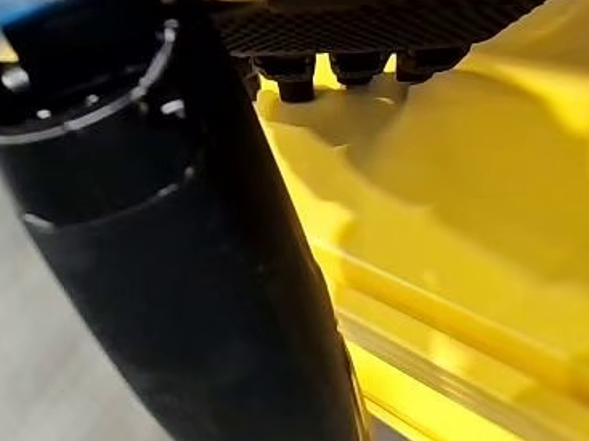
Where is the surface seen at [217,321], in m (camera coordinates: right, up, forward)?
(-0.010, -0.014, 0.066)

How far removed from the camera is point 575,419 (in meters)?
0.104

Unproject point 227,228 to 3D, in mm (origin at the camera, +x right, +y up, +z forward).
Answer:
(-8, -1, 61)

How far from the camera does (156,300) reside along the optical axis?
63 mm

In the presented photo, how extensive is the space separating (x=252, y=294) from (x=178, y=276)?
0.010 meters

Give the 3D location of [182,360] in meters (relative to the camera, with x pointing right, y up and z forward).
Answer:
(-0.016, -0.020, 0.068)

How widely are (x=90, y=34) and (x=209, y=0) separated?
15 mm

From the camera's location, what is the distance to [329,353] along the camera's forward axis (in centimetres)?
7.8

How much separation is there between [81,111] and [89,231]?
1.4 cm

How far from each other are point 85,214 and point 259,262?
0.071 ft

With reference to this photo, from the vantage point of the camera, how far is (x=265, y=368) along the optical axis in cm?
7.1

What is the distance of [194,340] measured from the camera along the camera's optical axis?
2.63 inches

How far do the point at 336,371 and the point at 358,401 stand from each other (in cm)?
1.5

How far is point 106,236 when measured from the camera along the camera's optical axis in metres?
0.057

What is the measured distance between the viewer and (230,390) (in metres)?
0.072

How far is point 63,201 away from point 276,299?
2.9 cm

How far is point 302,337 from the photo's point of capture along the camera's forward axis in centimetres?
7.3

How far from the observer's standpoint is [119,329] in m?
0.066
